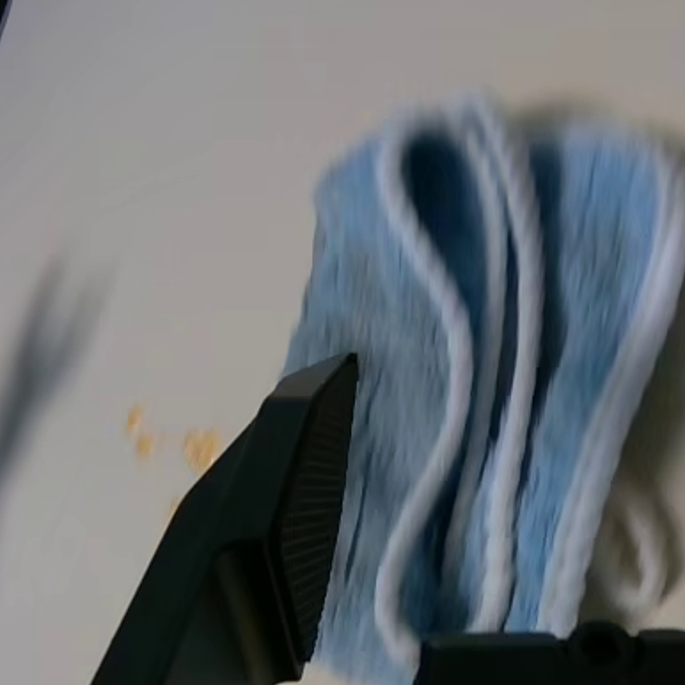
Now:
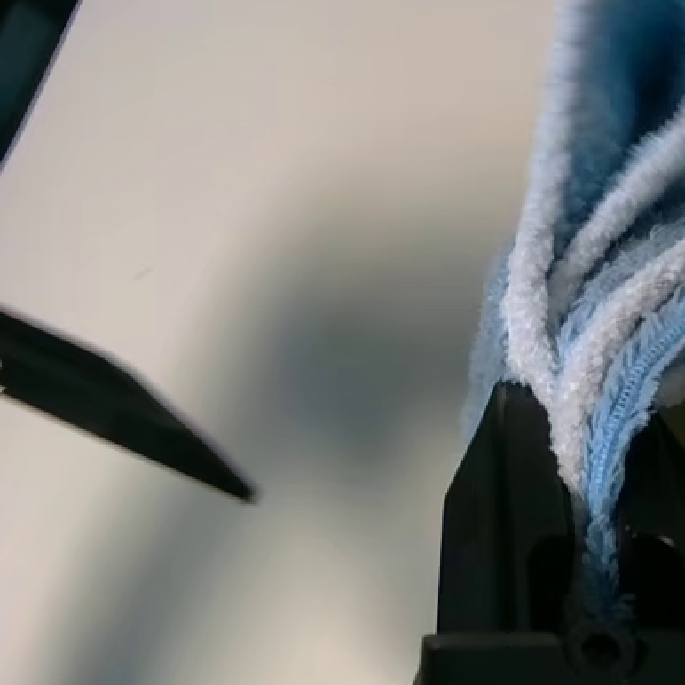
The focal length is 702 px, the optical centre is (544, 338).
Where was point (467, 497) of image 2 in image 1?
on the gripper
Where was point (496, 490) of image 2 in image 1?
on the gripper
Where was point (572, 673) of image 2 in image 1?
on the gripper
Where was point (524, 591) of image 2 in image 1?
on the gripper
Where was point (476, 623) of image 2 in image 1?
on the gripper
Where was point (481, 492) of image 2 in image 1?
on the gripper
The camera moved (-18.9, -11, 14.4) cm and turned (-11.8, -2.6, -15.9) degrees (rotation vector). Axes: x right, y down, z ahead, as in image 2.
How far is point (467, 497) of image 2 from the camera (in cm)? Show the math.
Match in image 1: it moves with the camera, so can't triangulate
Estimated depth ~ 9.5 cm
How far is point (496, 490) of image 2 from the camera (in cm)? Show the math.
Match in image 1: it moves with the camera, so can't triangulate
Estimated depth ~ 9.6 cm
